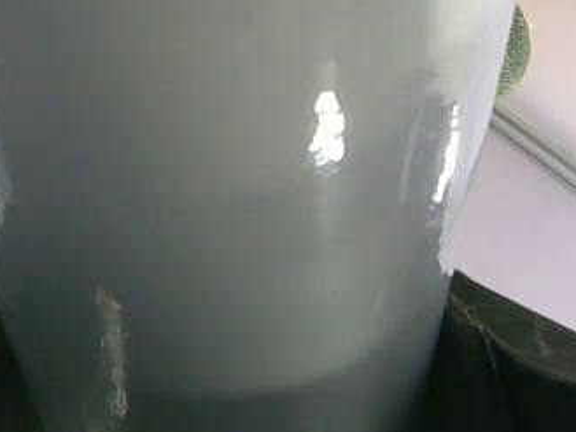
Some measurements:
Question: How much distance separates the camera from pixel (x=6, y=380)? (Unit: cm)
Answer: Pixel (x=6, y=380) sits about 9.2 centimeters away.

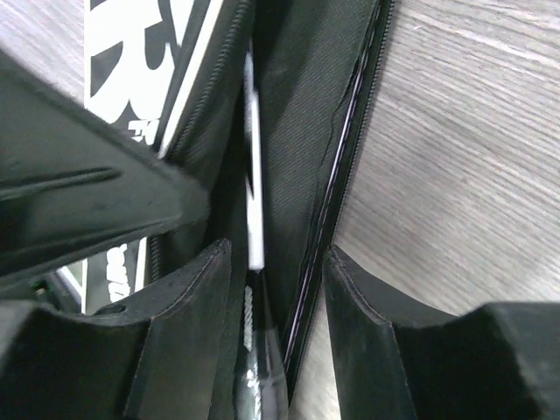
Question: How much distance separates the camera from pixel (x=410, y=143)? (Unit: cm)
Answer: Pixel (x=410, y=143) sits about 14.5 centimeters away.

